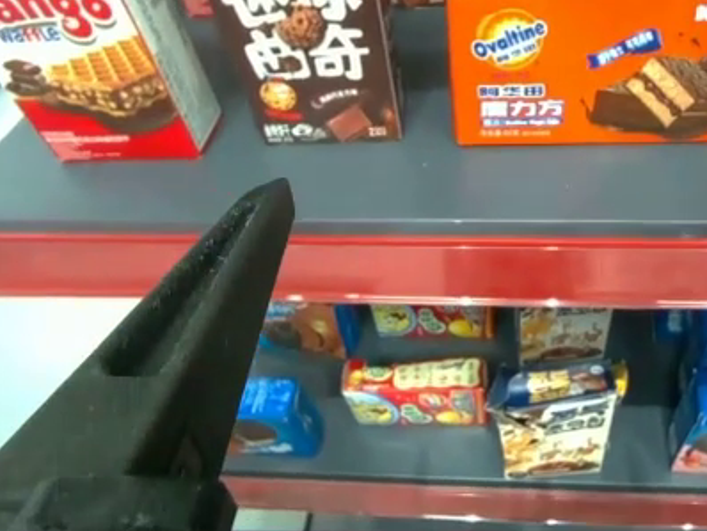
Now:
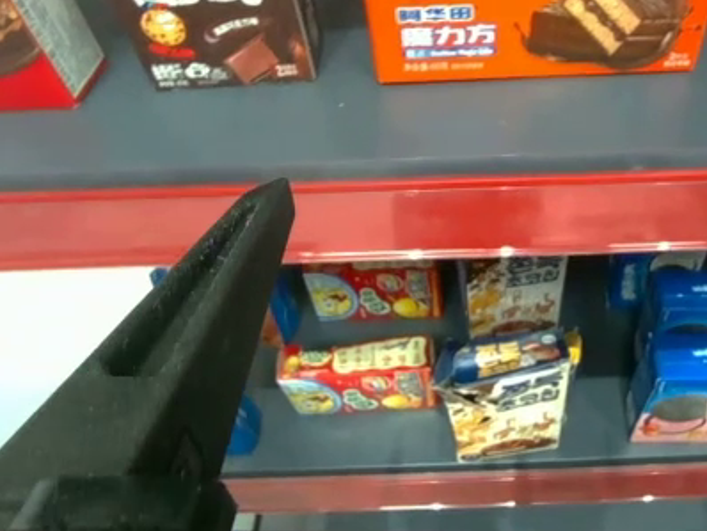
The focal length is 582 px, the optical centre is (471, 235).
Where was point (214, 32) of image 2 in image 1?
[319, 100]
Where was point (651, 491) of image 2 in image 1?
[691, 520]
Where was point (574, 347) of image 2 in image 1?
[621, 379]
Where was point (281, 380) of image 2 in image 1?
[346, 392]
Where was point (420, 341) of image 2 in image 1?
[474, 363]
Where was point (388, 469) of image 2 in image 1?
[438, 480]
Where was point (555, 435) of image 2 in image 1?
[597, 460]
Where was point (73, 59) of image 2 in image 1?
[200, 118]
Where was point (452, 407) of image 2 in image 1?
[503, 428]
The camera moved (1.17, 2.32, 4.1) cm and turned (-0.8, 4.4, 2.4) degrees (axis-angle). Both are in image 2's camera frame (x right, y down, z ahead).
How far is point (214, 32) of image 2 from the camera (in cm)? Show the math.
In image 1: (319, 100)
Lens distortion: small
Without the rotation = (319, 100) rotated by (0.8, -4.4, -2.4) degrees = (264, 96)
Disparity in y = 96 - 32 = 64 px
Pixels from centre = 96 - 235 = -139 px
Depth = (focal length * move down - pixels from centre * move ahead) / disparity = (582 * 2.32 - (-139) * 4.1) / 64 = (1350.24 - (-569.9)) / 64 = 1920.14 / 64 = 30.0 cm
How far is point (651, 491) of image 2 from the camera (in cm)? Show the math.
In image 1: (691, 520)
Lens distortion: small
Without the rotation = (691, 520) rotated by (0.8, -4.4, -2.4) degrees = (651, 495)
Disparity in y = 495 - 491 = 4 px, too small to triangulate
Depth ~ 60.4 cm
